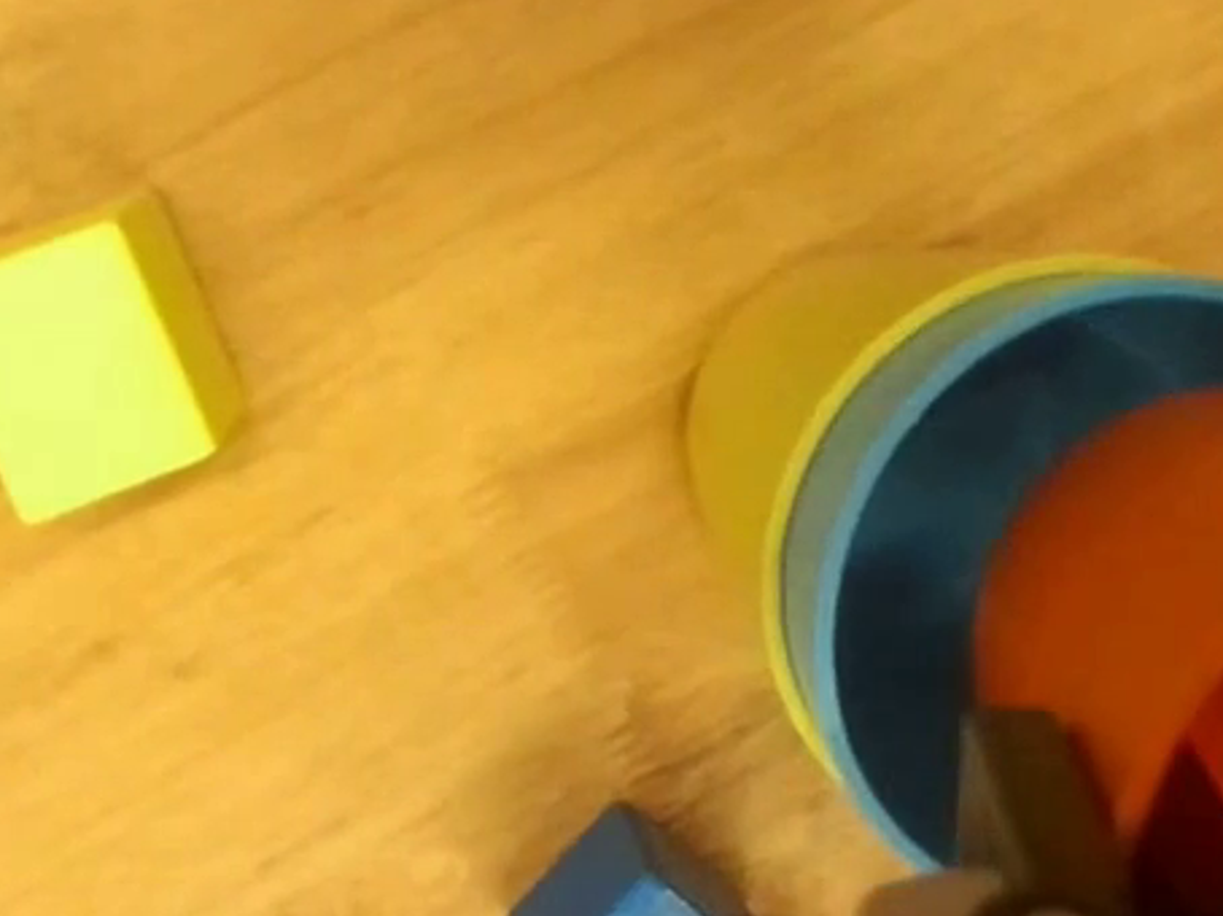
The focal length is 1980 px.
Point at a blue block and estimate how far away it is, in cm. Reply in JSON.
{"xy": [623, 895], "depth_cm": 31.0}
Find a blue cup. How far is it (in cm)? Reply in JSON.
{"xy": [1065, 351], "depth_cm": 23.1}
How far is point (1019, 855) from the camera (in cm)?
14.1
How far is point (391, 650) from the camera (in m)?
0.317
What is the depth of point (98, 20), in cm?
27.8
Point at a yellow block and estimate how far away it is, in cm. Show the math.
Pixel: (71, 324)
Edges: (36, 242), (138, 483)
Size in pixels = √((138 - 36)² + (483 - 242)²) = 262 px
Physical size ≈ 3.4 cm
Distance = focal length · physical size / size in pixels = 1980 · 3.4 / 262 = 25.7 cm
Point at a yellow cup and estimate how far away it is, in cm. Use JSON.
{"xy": [755, 451], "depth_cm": 25.8}
